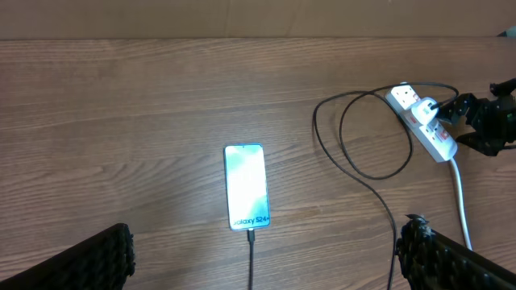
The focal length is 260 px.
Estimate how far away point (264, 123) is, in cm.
54.4
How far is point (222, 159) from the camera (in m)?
0.506
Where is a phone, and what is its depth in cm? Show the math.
Location: (244, 159)
Edge pixels: (242, 144), (250, 228)
Apparent size = √((250 − 242)² + (228 − 144)²) = 84 px
True size ≈ 15.7 cm
Distance = focal length × true size ÷ apparent size = 260 × 15.7 ÷ 84 = 48.6 cm
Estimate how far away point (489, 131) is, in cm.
51.2
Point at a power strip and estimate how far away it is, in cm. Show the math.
Location: (411, 107)
Edge pixels: (399, 86), (454, 154)
Apparent size = √((454 − 399)² + (154 − 86)²) = 87 px
True size ≈ 20.2 cm
Distance = focal length × true size ÷ apparent size = 260 × 20.2 ÷ 87 = 60.4 cm
